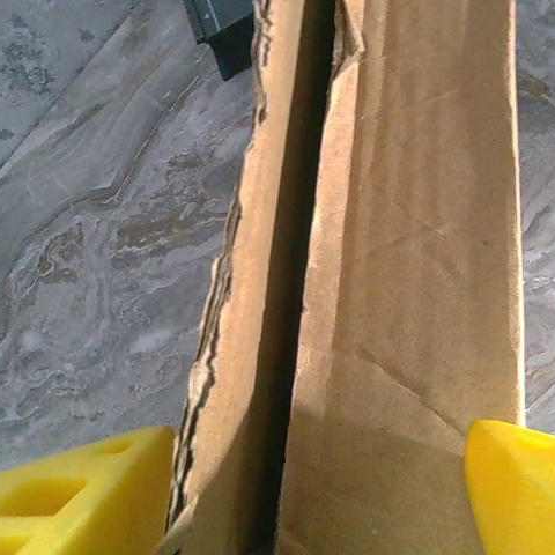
- Check the wrist cam and decide if the hand goes up or down to aim at the box located at [408, 237].
- Up
- To point directly at the cardboard located at [412, 352], which way does the arm need to shift in the wrist camera view, upward or downward?
- Up
- Which direction and how far sideways to align the fingertips with the cardboard located at [412, 352]?
- 0.020m right
- would 0.05m of forward travel leave the gripper short of the box located at [408, 237]
- No
- I need to line up with the box located at [408, 237]. How far sideways?
- 0.021m right
